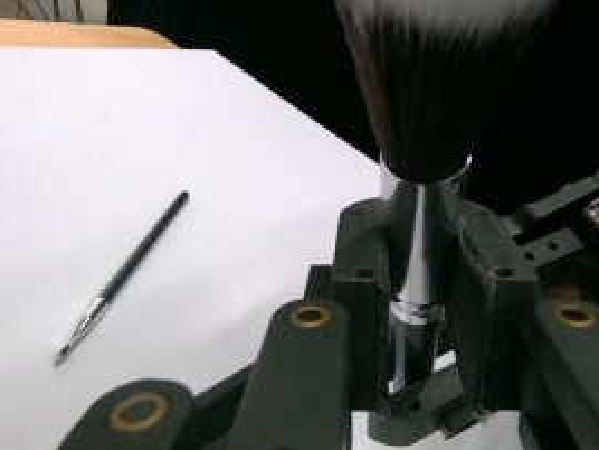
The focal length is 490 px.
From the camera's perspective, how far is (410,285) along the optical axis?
9.2cm

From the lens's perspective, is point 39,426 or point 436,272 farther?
point 39,426

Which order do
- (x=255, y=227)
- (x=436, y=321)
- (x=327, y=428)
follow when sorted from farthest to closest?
(x=255, y=227) > (x=436, y=321) > (x=327, y=428)

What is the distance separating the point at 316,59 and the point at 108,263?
109.0 cm

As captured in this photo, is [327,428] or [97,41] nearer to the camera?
[327,428]

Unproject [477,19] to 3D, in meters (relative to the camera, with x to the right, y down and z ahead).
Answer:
(0.021, -0.024, 0.055)

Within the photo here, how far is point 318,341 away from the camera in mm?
67

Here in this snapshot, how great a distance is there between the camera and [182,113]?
442 millimetres

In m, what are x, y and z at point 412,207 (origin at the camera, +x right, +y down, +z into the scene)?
(0.019, -0.003, 0.079)

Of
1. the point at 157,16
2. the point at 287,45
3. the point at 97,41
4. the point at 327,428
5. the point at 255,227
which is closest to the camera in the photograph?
the point at 327,428

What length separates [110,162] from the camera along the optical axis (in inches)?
13.68

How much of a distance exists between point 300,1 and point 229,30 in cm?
27.6

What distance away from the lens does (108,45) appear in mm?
539

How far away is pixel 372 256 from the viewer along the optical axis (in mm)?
83

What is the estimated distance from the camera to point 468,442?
25.6cm

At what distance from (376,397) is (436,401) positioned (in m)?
0.054

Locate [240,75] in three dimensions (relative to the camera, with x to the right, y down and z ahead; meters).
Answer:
(-0.066, -0.172, 0.565)

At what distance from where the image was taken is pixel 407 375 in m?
0.127

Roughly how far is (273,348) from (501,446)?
25.2cm

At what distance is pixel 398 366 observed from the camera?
0.122 meters

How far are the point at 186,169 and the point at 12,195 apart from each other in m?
0.115

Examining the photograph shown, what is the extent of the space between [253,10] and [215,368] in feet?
4.244

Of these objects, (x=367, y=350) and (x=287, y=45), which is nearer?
(x=367, y=350)
